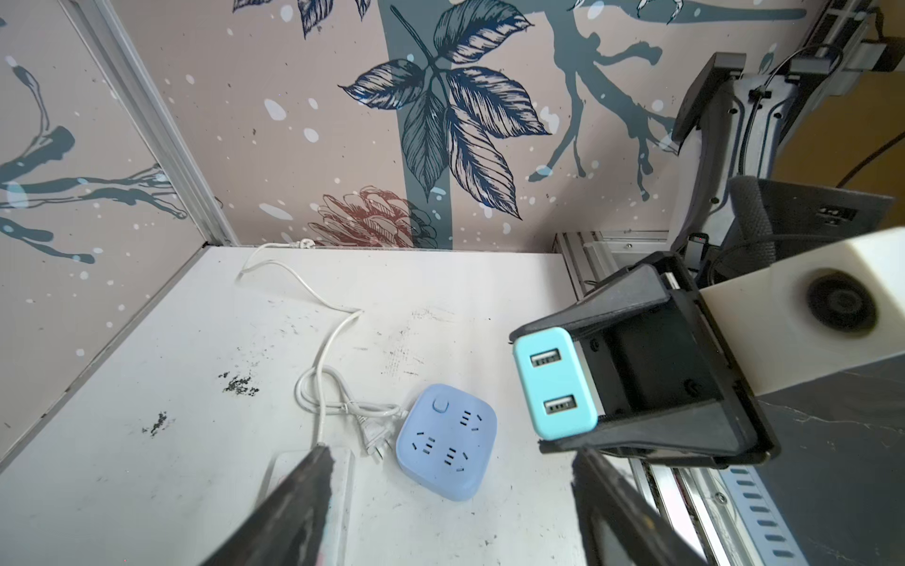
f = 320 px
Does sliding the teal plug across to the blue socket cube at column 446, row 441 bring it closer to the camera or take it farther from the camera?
farther
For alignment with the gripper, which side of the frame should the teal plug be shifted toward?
left
